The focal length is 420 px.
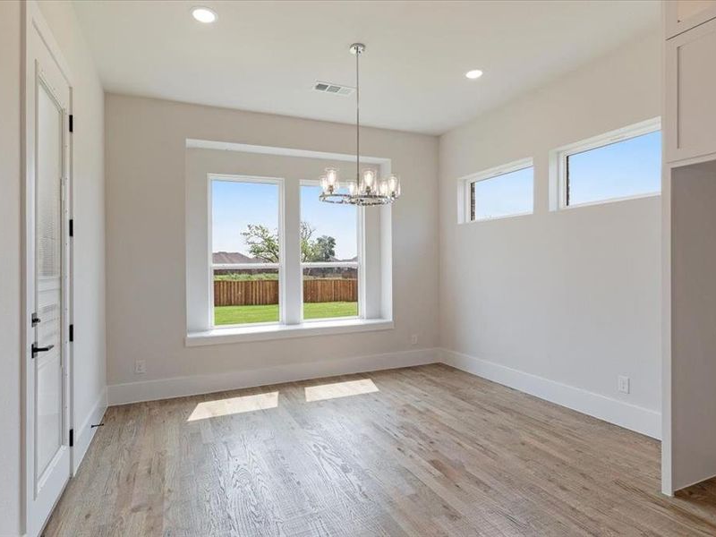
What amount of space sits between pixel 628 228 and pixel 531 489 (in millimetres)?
2196

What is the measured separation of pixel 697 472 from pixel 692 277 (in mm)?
1168

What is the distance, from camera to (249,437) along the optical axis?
10.7ft

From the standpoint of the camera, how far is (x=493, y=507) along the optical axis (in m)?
2.31

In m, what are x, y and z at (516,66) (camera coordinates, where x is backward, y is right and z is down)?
(-3.69, 1.39, -1.77)

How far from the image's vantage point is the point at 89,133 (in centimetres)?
326

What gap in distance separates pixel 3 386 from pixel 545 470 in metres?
2.96

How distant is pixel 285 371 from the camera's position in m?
4.77

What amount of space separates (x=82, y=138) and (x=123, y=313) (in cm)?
177

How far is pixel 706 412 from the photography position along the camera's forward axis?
8.51 ft

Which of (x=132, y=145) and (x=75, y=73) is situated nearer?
(x=75, y=73)

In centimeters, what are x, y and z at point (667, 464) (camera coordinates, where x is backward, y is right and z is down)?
(-243, 178, 112)

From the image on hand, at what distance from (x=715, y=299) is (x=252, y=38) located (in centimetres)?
363

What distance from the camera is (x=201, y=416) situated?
145 inches

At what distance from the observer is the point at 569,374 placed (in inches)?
154

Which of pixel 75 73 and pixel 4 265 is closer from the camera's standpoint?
pixel 4 265

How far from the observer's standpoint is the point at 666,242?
247cm

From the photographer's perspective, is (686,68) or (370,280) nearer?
(686,68)

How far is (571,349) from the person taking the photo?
390 cm

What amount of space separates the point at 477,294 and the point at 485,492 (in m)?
2.86

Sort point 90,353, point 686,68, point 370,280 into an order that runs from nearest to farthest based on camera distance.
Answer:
point 686,68 < point 90,353 < point 370,280

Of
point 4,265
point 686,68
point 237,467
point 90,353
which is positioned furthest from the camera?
point 90,353

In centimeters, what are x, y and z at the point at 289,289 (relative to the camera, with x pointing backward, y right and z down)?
(-514, -85, 26)
